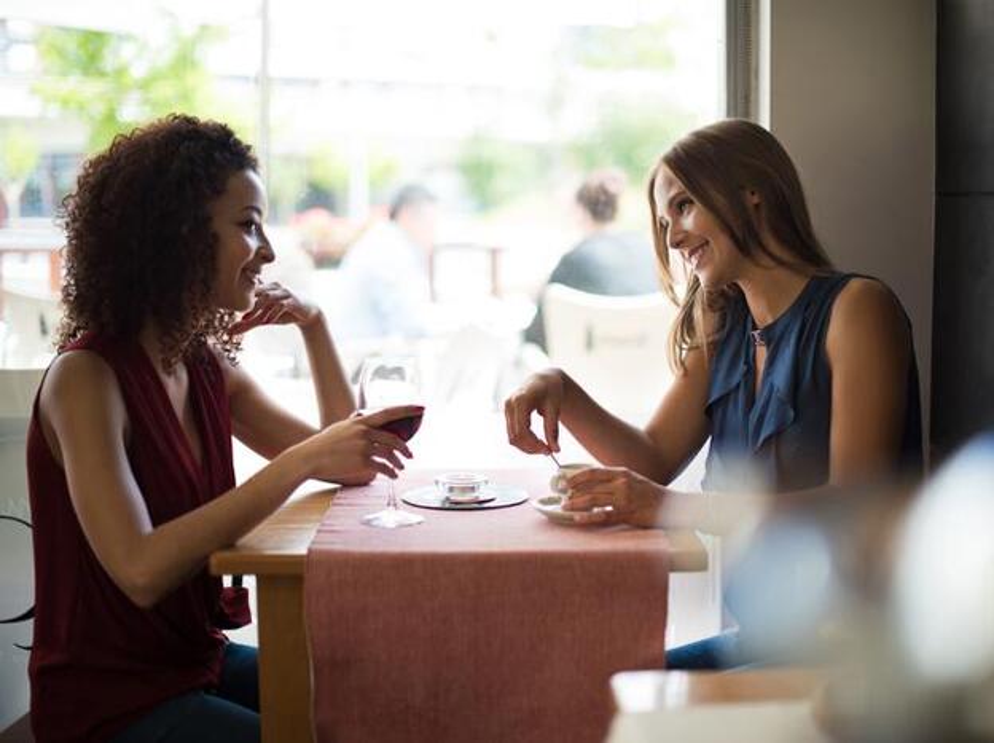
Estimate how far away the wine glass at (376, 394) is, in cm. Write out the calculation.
Opposite edges: (386, 356), (392, 528)
Actual size: about 25.6 cm
Size in pixels = sqrt((392 - 386)^2 + (528 - 356)^2) = 172 px
Focal length: about 1190 px
Distance from the camera = focal length * actual size / size in pixels = 1190 * 25.6 / 172 = 177.1 cm
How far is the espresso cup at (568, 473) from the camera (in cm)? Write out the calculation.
Opposite edges: (586, 462), (556, 496)
Actual size: about 6.6 cm
Size in pixels = sqrt((586 - 556)^2 + (496 - 462)^2) = 45 px
Distance from the camera = focal length * actual size / size in pixels = 1190 * 6.6 / 45 = 174.5 cm
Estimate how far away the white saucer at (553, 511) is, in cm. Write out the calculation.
Opposite edges: (533, 500), (572, 522)
Actual size: about 6.6 cm
Size in pixels = sqrt((572 - 533)^2 + (522 - 500)^2) = 45 px
Distance from the camera = focal length * actual size / size in pixels = 1190 * 6.6 / 45 = 174.5 cm
